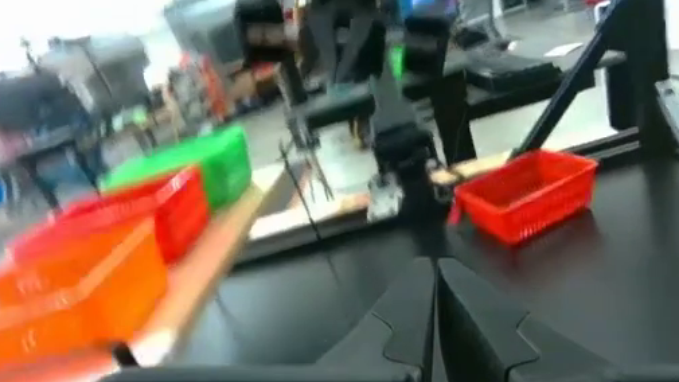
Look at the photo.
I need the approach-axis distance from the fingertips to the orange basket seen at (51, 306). 13.7 cm along the approach axis.
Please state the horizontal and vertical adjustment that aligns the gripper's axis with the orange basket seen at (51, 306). Move the gripper 22.9 cm left and 10.1 cm down.
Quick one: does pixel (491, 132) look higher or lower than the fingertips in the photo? In the photo, pixel (491, 132) appears higher than the fingertips.
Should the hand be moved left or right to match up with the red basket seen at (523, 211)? Right.
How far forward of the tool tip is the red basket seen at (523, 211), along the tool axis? Roughly 38.2 cm.
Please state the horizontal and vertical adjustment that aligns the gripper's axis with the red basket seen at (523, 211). To center the red basket seen at (523, 211) on the tool axis, the gripper moves 14.0 cm right and 13.3 cm down.
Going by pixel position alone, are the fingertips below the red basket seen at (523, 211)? Yes.
